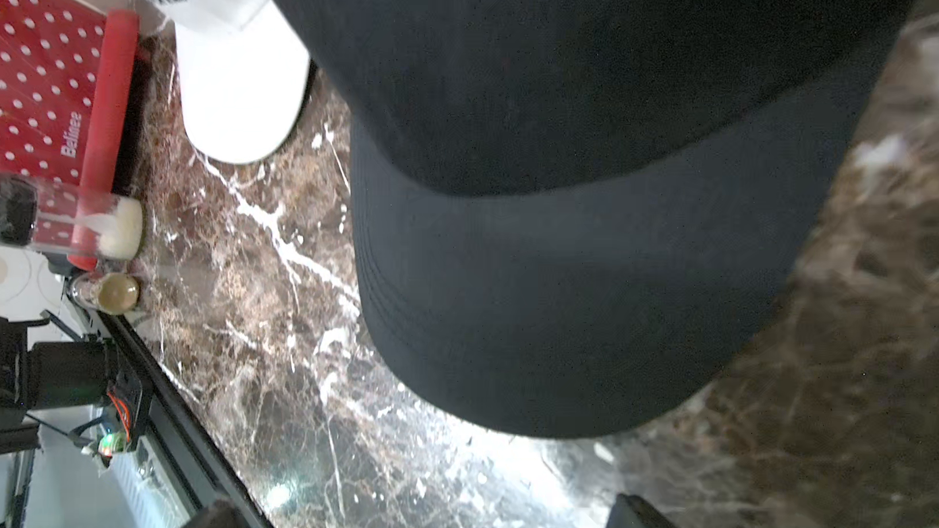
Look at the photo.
Would a line sliding down from the top of the photo reach the small bottle @ (108, 292) before the white cap @ (242, 53)?
no
Is the white cap @ (242, 53) lost if only the right half of the frame is kept?
yes
